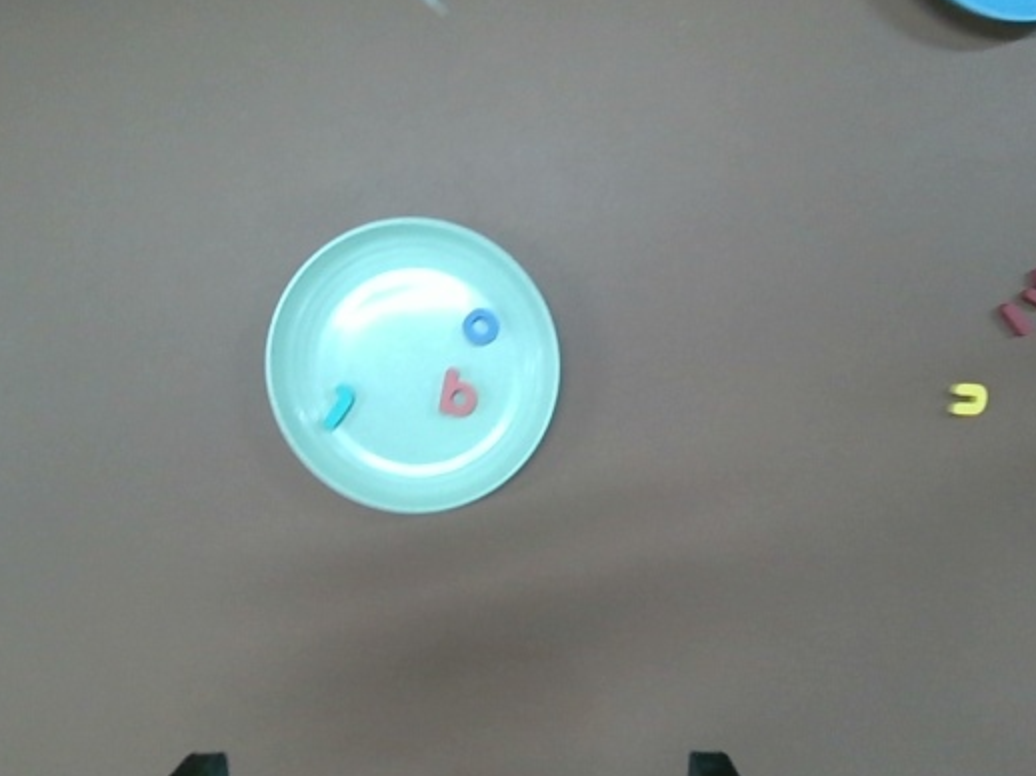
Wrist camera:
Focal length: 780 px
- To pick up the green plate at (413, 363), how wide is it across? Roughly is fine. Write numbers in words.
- Eight inches.
